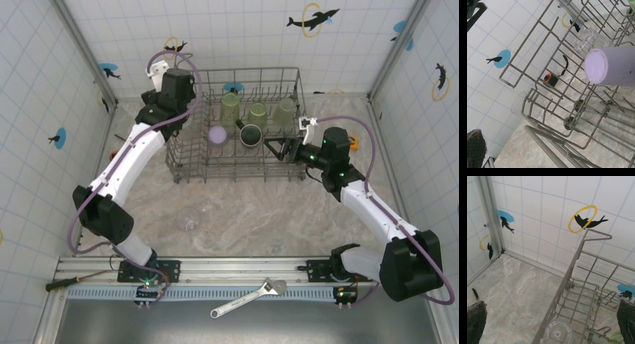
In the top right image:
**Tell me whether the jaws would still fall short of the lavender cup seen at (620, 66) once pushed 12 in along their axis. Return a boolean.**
false

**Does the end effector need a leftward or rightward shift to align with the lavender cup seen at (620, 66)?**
right

